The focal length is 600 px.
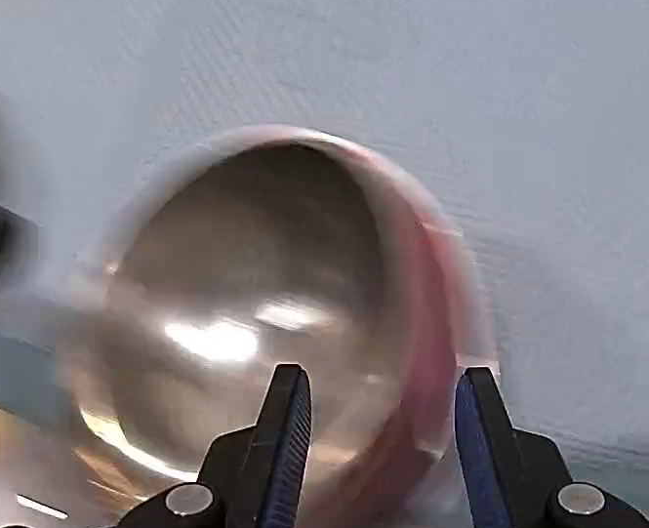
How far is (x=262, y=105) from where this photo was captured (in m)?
0.273

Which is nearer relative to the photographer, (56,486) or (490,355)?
(490,355)

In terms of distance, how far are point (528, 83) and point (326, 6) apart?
10.6 cm

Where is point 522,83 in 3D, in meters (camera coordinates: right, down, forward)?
(0.088, -0.081, 0.251)

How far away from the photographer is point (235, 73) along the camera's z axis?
0.280m

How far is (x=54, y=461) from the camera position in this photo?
0.843 ft

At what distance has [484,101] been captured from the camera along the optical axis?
0.828ft

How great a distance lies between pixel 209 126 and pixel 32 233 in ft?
0.356

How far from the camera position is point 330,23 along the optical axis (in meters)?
0.275

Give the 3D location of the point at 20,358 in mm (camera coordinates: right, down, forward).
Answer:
(-151, 48, 269)

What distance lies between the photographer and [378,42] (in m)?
0.268

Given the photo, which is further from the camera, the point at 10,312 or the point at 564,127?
the point at 10,312

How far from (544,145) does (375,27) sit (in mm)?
98

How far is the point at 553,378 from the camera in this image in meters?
0.224

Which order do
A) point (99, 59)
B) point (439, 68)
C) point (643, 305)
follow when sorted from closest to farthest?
point (643, 305)
point (439, 68)
point (99, 59)

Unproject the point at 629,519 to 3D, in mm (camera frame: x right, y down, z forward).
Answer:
(39, 34, 65)

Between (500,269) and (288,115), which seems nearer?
(500,269)

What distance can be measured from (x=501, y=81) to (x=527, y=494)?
0.707ft

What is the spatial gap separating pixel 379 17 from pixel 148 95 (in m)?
0.121

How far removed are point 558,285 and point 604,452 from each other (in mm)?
71

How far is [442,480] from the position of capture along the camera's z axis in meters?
0.225

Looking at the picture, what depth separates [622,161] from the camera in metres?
0.235

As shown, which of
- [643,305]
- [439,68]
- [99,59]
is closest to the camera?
[643,305]
